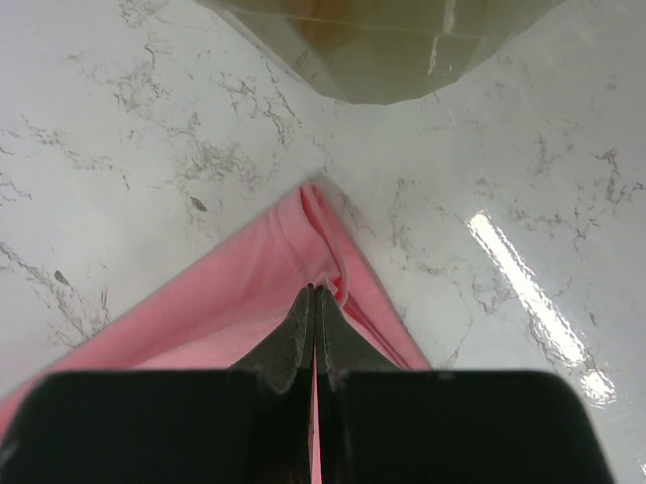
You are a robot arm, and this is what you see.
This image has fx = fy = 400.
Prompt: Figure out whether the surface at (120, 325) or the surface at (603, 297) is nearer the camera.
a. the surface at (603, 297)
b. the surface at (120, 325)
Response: a

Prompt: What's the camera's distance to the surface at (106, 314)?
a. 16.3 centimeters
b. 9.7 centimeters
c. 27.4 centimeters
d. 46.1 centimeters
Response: c

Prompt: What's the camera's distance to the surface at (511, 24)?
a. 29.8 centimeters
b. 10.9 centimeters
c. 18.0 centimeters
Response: c

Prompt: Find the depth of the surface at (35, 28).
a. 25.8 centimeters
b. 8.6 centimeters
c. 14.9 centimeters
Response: a

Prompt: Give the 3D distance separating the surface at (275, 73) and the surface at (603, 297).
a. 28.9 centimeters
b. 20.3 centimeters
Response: b

